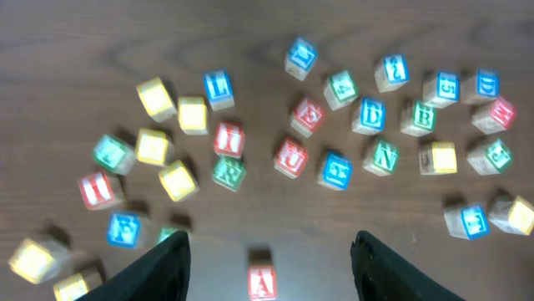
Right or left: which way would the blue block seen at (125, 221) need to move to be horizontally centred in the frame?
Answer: right
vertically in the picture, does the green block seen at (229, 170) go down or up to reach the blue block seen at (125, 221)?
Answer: down
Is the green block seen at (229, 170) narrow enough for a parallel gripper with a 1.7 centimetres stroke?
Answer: no
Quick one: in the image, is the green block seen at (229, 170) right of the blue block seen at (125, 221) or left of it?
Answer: right
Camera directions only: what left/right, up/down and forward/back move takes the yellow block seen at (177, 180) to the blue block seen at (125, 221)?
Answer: left: 5.3 centimetres, then down: 4.5 centimetres, then back: 1.2 centimetres
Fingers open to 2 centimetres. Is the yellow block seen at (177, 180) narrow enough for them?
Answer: no
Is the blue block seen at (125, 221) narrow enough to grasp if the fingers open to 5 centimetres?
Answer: yes
